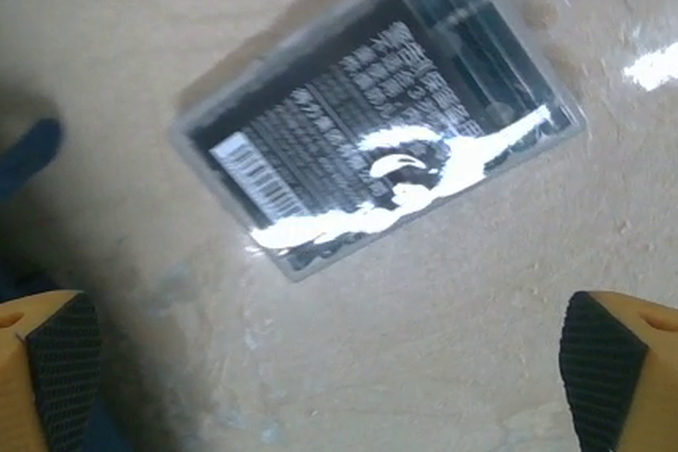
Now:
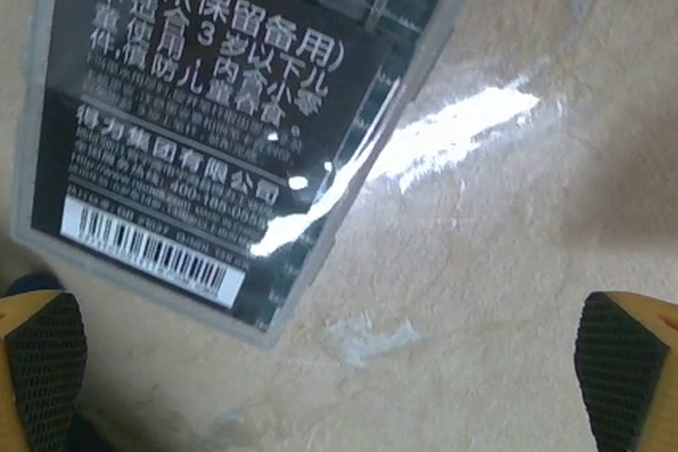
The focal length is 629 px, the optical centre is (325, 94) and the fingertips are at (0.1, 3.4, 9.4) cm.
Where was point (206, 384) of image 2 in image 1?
[164, 233]
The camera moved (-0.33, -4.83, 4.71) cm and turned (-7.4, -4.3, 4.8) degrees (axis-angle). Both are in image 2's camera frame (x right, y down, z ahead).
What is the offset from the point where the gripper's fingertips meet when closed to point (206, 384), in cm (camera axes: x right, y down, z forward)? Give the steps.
Match in image 1: (164, 233)
Lens distortion: small
With the camera's turn undone = (164, 233) rotated by (7.4, 4.3, -4.8) degrees = (225, 159)
Disparity in y = 159 − 384 = -225 px
Pixels from centre = 159 − 94 = 65 px
Depth = (focal length × move down − pixels from centre × move ahead) / disparity = (629 × (-4.83) − 65 × 4.71) / (-225) = (-3038.07 − 306.15) / (-225) = -3344.22 / (-225) = 14.9 cm
Right of the camera = (x − centre x) × depth / focal length = (206 − 325) × 14.9 / 629 = -2.8 cm
Down from the camera = (y − centre y) × depth / focal length = (384 − 94) × 14.9 / 629 = 6.9 cm
From the fingertips = (right, down, depth) − fingertips = (-2.8, 6.9, 14.9) − (0.1, 3.4, 9.4) = (-2.9, 3.5, 5.5) cm
Between the fingers? no
